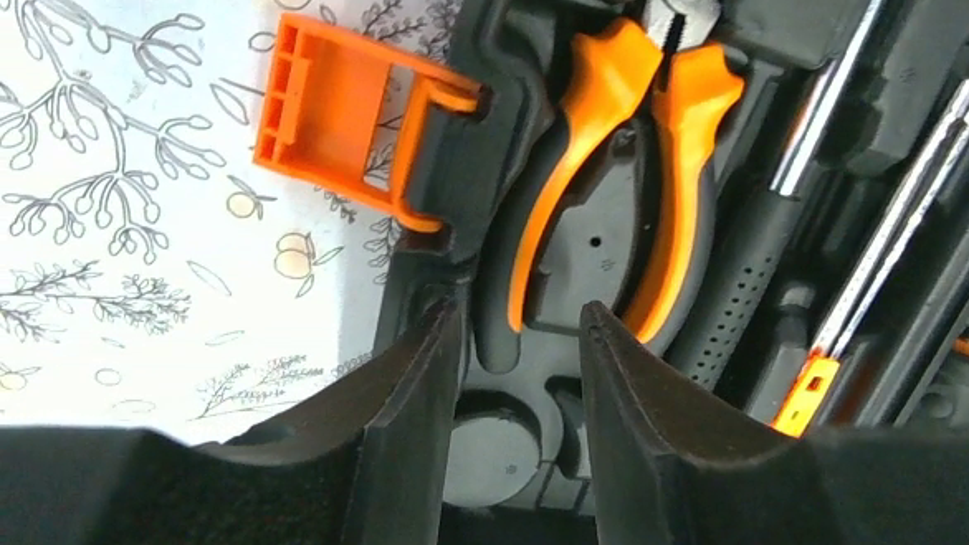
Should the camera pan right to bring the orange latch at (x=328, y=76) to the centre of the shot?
No.
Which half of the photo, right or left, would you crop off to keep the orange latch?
Right.
